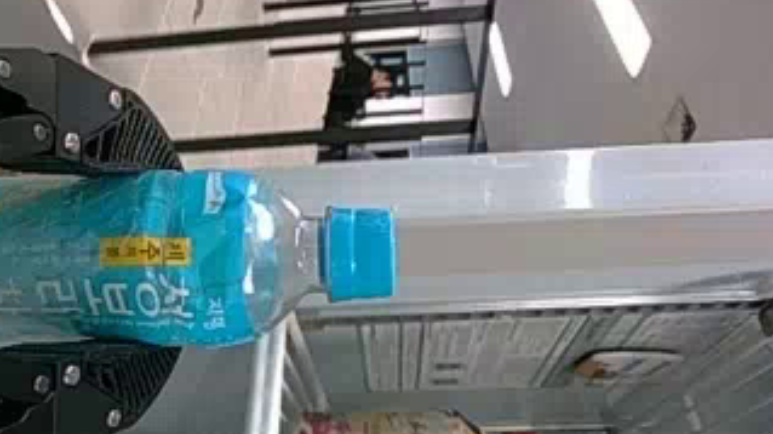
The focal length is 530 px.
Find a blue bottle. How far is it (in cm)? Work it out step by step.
Pixel: (161, 258)
Endpoints: (151, 173), (153, 342)
Apparent size = sqrt((153 - 151)^2 + (342 - 173)^2) = 169 px
True size ≈ 4.9 cm
Depth = focal length * true size / apparent size = 530 * 4.9 / 169 = 15.4 cm
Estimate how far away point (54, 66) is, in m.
0.127
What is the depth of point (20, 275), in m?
0.148
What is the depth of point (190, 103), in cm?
158.1
